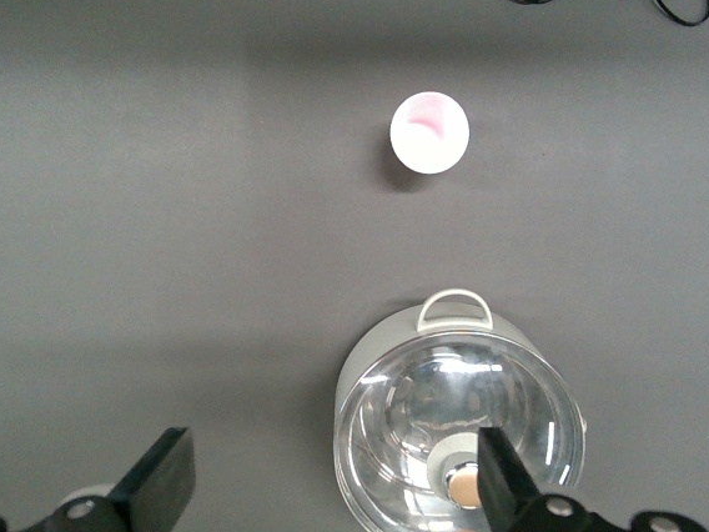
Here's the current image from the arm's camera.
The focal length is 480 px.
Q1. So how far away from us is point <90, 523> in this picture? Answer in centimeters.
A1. It's about 10.3 cm away.

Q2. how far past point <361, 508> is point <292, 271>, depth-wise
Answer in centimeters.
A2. Around 11.3 cm deeper.

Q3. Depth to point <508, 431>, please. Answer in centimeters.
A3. Roughly 54.7 cm from the viewpoint.

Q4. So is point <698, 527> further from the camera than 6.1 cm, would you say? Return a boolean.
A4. true

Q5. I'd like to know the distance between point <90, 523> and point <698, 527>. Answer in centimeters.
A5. About 12.6 cm, straight-line.

